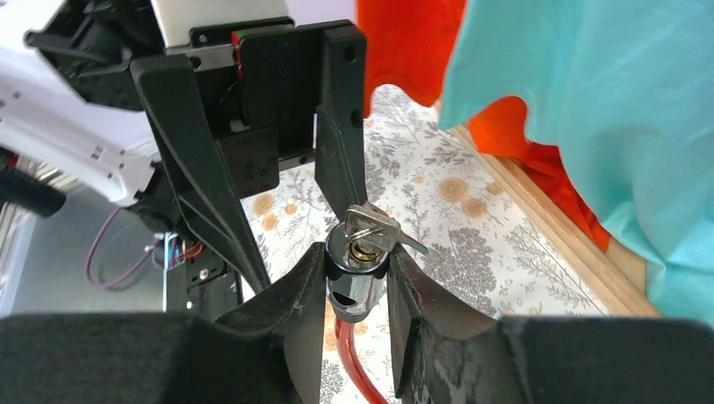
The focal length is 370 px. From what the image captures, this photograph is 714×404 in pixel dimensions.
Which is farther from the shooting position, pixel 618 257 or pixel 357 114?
pixel 618 257

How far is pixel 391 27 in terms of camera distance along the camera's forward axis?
0.870ft

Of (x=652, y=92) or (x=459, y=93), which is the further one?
(x=459, y=93)

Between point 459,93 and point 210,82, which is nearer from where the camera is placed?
point 210,82

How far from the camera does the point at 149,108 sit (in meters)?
0.141

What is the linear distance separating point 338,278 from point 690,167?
0.835 ft

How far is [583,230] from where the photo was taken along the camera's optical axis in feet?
1.270

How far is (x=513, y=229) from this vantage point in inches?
17.72

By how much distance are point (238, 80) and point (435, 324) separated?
0.491 ft

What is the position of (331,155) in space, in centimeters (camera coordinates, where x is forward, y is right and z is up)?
(19.9, -1.6, 2.8)

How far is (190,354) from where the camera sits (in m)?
0.034

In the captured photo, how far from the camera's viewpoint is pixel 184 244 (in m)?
0.598

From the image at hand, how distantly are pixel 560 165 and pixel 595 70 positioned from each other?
0.874 feet

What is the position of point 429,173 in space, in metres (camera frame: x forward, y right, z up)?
(0.526, 0.100, 0.047)

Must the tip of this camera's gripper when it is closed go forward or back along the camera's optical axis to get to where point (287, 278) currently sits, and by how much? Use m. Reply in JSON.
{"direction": "back", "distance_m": 0.047}

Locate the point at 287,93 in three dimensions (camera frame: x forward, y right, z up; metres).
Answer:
(0.187, -0.037, 0.058)

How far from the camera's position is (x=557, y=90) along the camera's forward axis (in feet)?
0.805

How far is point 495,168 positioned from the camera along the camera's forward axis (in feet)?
1.516

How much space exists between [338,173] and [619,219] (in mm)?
327

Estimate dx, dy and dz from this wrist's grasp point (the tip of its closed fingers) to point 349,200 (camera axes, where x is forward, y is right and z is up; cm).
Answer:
(4.7, -0.5, 2.1)

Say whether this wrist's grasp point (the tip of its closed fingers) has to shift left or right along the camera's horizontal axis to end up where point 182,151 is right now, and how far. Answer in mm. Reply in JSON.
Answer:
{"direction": "left", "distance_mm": 74}

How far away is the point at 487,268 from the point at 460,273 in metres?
0.032

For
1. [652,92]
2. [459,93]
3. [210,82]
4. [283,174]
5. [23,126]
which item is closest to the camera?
[210,82]

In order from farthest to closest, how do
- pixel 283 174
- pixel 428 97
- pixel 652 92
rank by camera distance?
pixel 283 174 > pixel 428 97 > pixel 652 92

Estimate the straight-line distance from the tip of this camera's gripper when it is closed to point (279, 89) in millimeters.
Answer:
92

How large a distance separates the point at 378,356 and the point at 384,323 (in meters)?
0.038

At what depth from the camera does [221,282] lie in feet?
1.798
